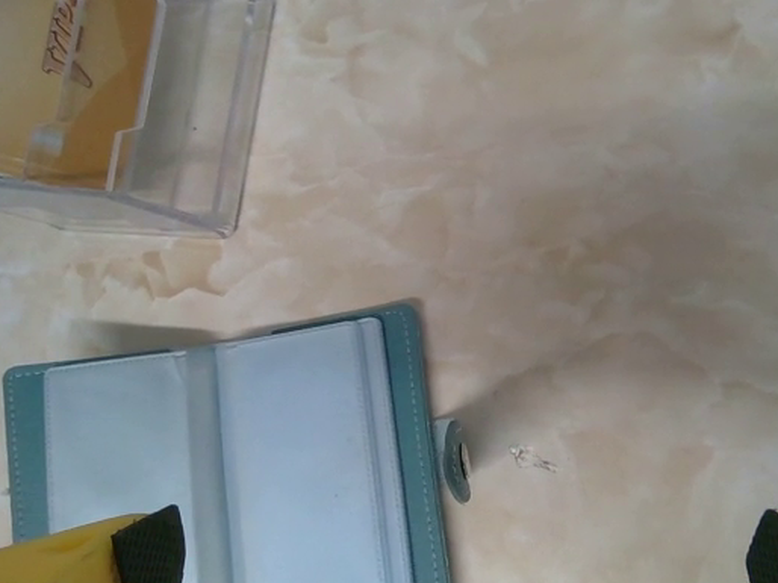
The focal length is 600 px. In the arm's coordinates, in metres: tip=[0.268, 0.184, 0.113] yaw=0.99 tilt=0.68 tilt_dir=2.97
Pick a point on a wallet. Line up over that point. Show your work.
Wallet: pixel (298, 452)
Where the gripper would land: (560, 477)
Offset right in the picture ≈ -0.091 m
Offset up in the picture ≈ 0.007 m
Picture right, in the arm's axes = (cos(yaw), sin(yaw)) = (cos(0.99), sin(0.99)) = (0.549, 0.836)
Picture up, in the arm's axes = (-sin(yaw), cos(yaw)) = (-0.836, 0.549)
Move = offset right · picture right + offset up · picture up = -0.091 · (0.549, 0.836) + 0.007 · (-0.836, 0.549) = (-0.056, -0.072) m
Goal = tip + move = (0.268, 0.184) + (-0.056, -0.072) = (0.212, 0.112) m
Length of the move = √((-0.056)² + (-0.072)²) = 0.091 m
Lined up already (within 0.02 m)? 0.091 ≥ 0.02, so no
